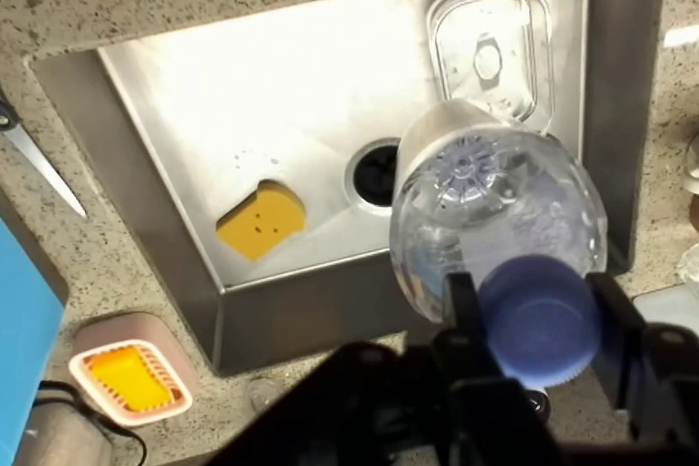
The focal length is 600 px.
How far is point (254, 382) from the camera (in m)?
0.73
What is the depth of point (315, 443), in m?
0.10
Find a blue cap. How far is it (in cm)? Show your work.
Location: (539, 307)
Opposite edges: (528, 255), (554, 384)
Size in pixels = sqrt((554 - 528)**2 + (384 - 255)**2) = 132 px
Physical size ~ 3.3 cm
Distance = focal length * physical size / size in pixels = 600 * 3.3 / 132 = 15.0 cm
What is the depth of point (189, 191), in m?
0.69
